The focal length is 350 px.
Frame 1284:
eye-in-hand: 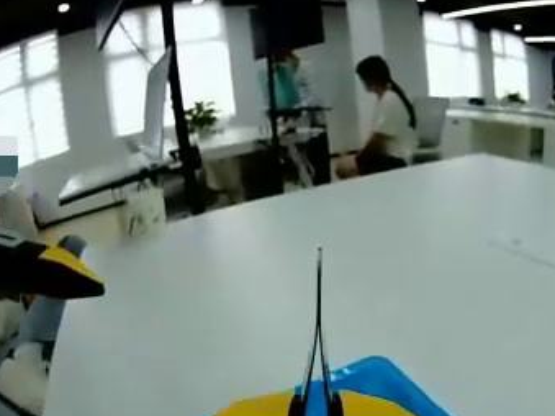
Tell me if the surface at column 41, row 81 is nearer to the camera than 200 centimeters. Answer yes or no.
No
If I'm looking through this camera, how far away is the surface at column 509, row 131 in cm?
270 centimeters
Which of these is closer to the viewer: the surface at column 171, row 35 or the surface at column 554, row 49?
The surface at column 171, row 35
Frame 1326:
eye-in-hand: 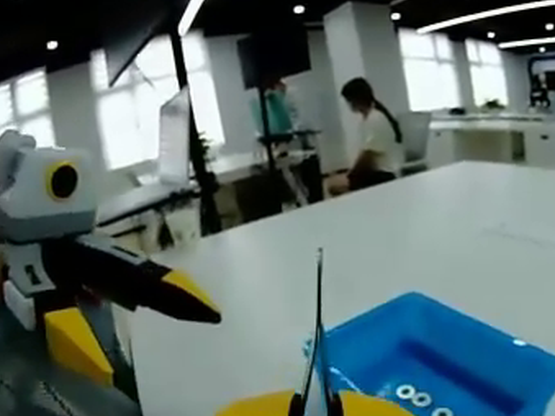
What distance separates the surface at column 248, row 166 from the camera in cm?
225 centimeters
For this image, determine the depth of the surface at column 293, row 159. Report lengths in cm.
228 centimeters
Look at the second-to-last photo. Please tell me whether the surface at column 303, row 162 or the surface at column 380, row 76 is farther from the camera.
The surface at column 303, row 162
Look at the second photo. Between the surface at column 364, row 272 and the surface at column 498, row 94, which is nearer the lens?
The surface at column 364, row 272
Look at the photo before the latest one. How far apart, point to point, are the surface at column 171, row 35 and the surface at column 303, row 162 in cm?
170 centimeters
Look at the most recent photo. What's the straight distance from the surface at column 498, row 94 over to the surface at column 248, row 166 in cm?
596 centimeters
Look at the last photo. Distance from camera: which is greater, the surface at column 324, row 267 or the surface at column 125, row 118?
The surface at column 125, row 118
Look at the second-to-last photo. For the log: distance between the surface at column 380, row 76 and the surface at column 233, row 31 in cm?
289 centimeters
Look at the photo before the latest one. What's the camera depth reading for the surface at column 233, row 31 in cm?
408 centimeters
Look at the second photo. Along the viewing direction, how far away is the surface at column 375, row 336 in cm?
28 centimeters
